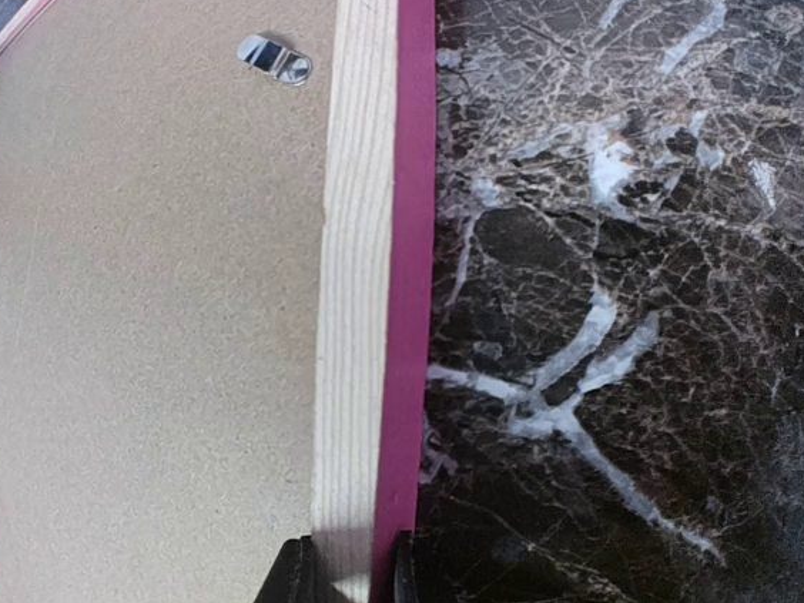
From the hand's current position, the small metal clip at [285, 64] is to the left.
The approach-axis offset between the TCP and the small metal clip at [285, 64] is 64 millimetres.
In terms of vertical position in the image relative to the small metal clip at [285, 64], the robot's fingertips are further down.
